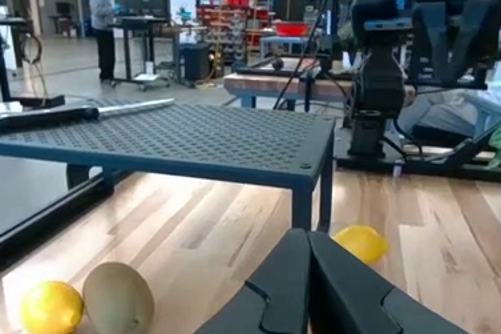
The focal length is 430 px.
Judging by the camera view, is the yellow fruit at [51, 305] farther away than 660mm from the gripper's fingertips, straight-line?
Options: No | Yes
No

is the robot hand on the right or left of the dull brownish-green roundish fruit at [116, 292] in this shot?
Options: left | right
right

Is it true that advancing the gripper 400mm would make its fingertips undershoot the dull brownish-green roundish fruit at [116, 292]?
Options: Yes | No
No

